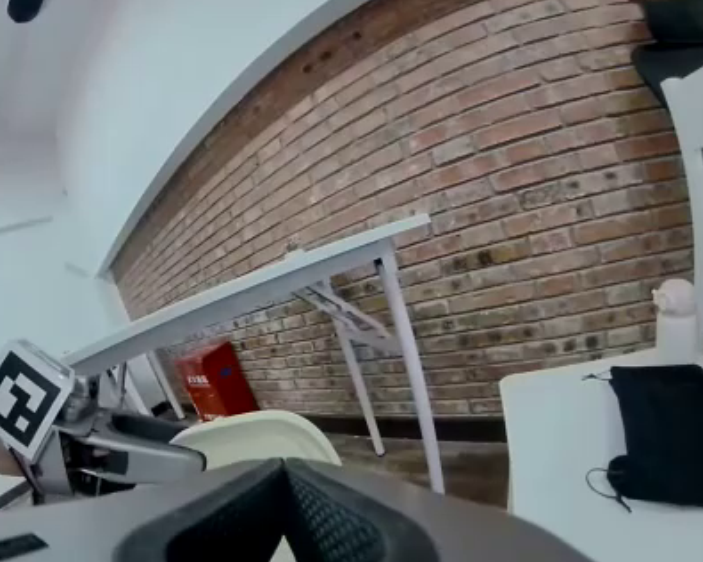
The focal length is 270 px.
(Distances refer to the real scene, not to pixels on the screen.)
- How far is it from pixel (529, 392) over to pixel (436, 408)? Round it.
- Straight line: 0.55 meters.
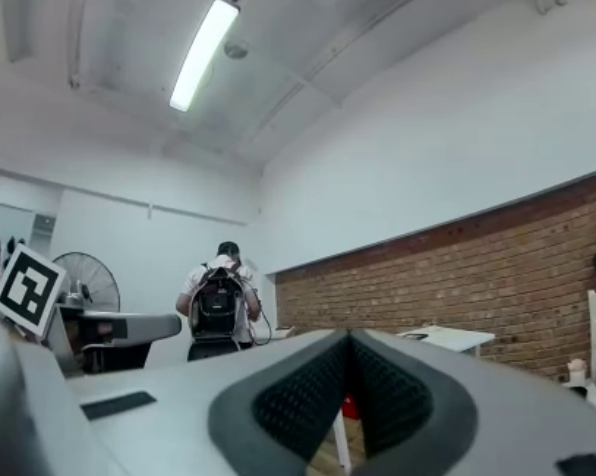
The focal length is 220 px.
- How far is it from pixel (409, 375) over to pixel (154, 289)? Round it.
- Straight line: 2.79 meters.
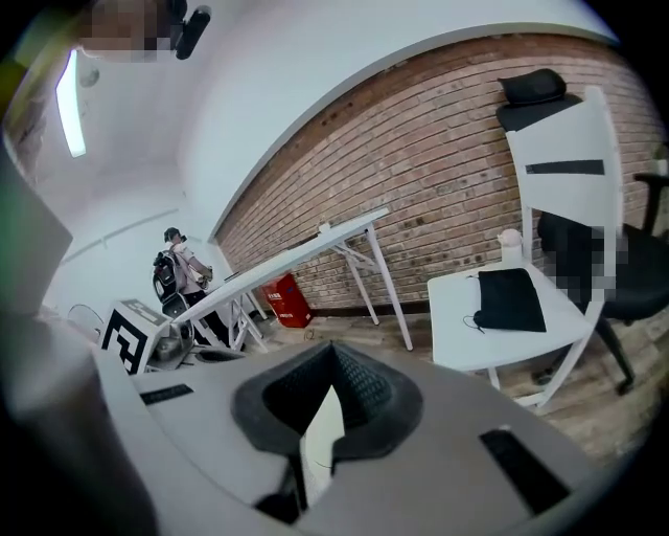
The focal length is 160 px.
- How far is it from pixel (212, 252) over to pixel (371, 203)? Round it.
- Straight line: 2.45 meters.
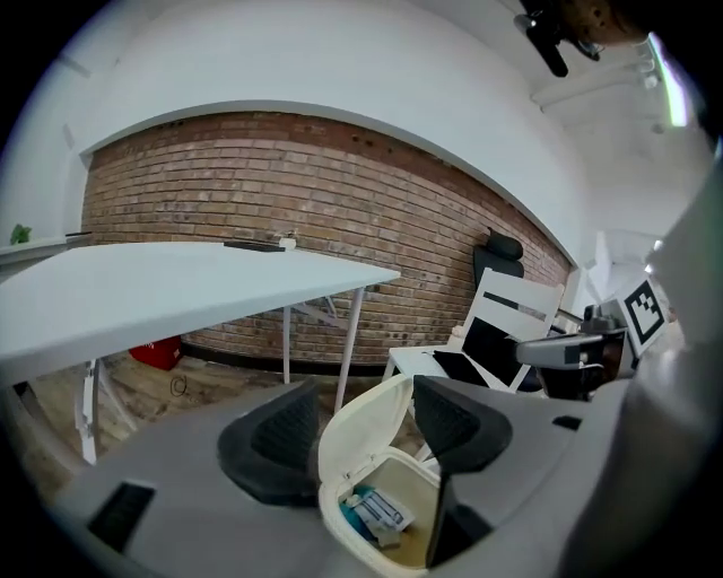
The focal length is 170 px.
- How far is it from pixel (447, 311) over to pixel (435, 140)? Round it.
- Straight line: 1.02 meters.
